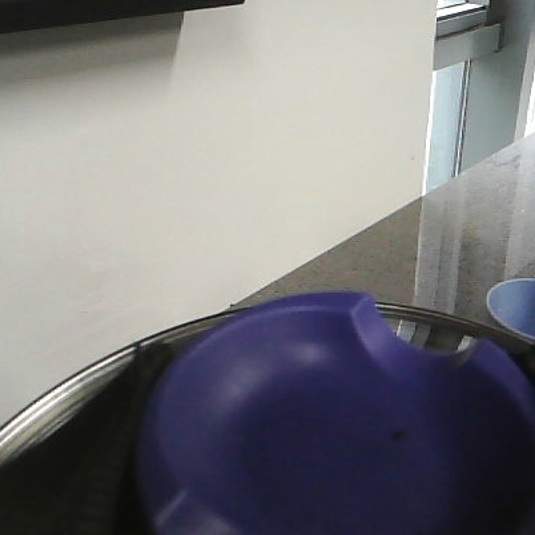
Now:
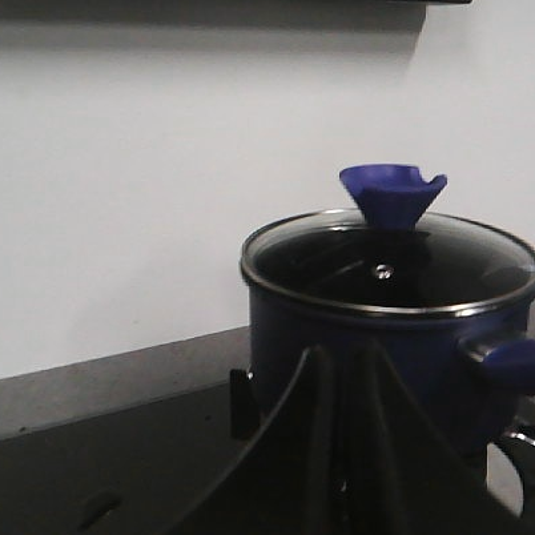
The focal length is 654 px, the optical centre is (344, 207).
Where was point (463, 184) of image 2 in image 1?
[249, 190]
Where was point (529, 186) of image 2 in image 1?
[317, 174]
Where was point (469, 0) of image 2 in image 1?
[242, 0]
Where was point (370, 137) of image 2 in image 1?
[134, 167]
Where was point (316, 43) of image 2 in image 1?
[40, 65]
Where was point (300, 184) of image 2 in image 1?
[46, 246]
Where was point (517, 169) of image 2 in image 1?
[304, 160]
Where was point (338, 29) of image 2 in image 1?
[71, 42]
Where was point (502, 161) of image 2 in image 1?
[288, 155]
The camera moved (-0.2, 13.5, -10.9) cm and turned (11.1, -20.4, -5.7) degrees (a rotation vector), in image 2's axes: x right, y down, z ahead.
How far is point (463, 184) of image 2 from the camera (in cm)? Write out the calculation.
Match in image 1: (249, 190)
Lens distortion: small
Corrected for the turn = (249, 190) rotated by (-11.1, 20.4, 5.7) degrees = (481, 322)
Disparity in y = 322 − 184 = 138 px
Pixels from centre = 322 − 207 = 115 px
Depth = (focal length × move down − pixels from centre × move ahead) / disparity = (654 × 13.5 − 115 × (-10.9)) / 138 = (8829 − (-1253.5)) / 138 = 10082.5 / 138 = 73.1 cm
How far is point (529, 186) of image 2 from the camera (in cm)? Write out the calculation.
Match in image 1: (317, 174)
Lens distortion: small
Corrected for the turn = (317, 174) rotated by (-11.1, 20.4, 5.7) degrees = (555, 314)
Disparity in y = 314 − 186 = 128 px
Pixels from centre = 314 − 207 = 107 px
Depth = (focal length × move down − pixels from centre × move ahead) / disparity = (654 × 13.5 − 107 × (-10.9)) / 128 = (8829 − (-1166.3)) / 128 = 9995.3 / 128 = 78.1 cm
